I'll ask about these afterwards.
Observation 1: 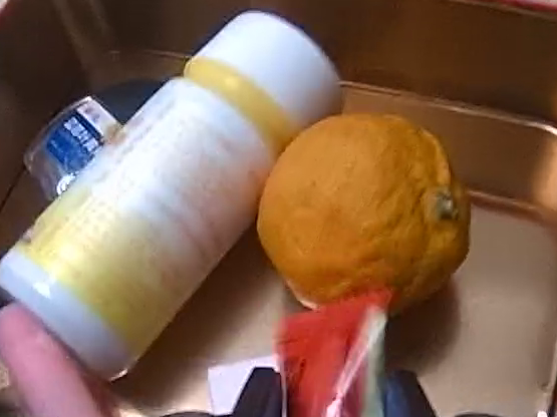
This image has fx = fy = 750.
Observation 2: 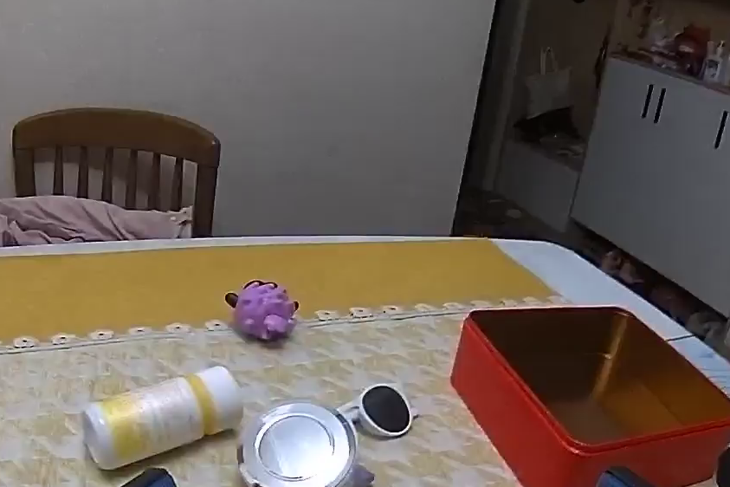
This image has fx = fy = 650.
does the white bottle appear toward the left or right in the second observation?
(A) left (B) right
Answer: (A)
